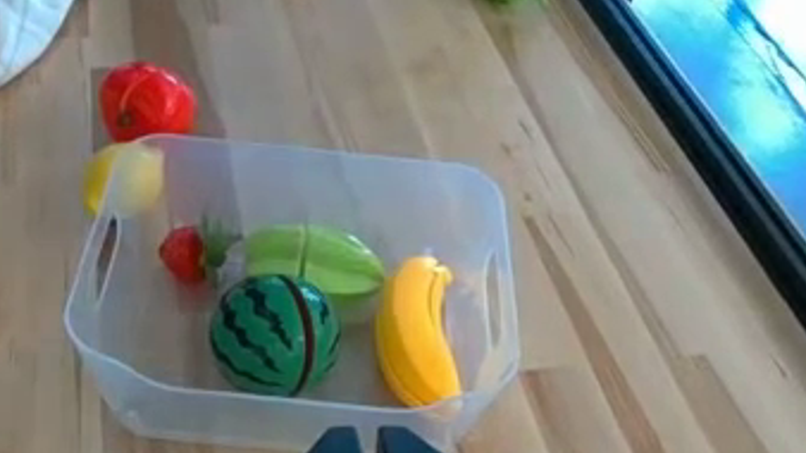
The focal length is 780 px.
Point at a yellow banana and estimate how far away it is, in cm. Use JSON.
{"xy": [416, 330], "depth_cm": 39.0}
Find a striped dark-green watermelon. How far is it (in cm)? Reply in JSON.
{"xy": [275, 334], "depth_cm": 38.3}
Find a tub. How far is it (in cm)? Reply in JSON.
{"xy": [494, 218], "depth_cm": 41.0}
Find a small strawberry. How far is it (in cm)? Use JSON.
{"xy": [187, 253], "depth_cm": 43.6}
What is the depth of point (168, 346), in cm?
42.4
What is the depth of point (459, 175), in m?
0.419
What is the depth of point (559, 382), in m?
0.428
